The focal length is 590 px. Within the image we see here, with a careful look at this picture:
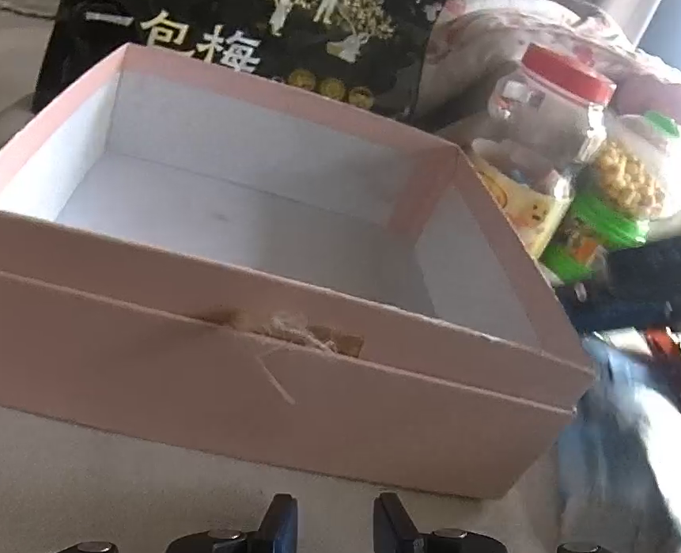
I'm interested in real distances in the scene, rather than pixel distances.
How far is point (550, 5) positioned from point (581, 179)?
256 millimetres

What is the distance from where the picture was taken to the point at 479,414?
17.8 centimetres

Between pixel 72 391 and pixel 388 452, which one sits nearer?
pixel 72 391

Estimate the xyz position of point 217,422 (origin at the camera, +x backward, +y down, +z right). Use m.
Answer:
(-0.172, 0.043, -0.037)

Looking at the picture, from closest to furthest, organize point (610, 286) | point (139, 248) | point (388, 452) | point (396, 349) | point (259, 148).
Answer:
point (139, 248), point (396, 349), point (388, 452), point (610, 286), point (259, 148)

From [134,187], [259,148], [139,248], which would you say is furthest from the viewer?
[259,148]

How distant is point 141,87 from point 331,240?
5.27 inches

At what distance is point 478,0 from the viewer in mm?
515

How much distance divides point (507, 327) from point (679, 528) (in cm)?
11.8

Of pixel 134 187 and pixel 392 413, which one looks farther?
pixel 134 187

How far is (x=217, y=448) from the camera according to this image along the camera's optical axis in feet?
0.583

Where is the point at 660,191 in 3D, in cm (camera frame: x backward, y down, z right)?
(-39.8, -7.1, 23.9)

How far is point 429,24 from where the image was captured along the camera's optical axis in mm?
381

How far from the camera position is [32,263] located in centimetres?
13.1

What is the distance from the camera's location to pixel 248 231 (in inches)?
11.74

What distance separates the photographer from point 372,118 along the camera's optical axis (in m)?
0.327

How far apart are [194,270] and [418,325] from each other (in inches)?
2.41

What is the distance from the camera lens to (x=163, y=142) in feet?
1.036

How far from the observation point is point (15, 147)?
163 millimetres

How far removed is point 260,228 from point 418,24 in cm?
19.0

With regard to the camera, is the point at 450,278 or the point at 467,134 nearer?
the point at 450,278

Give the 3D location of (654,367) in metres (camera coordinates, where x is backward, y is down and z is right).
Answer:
(-0.294, 0.045, 0.175)

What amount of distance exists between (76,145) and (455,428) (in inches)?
7.83
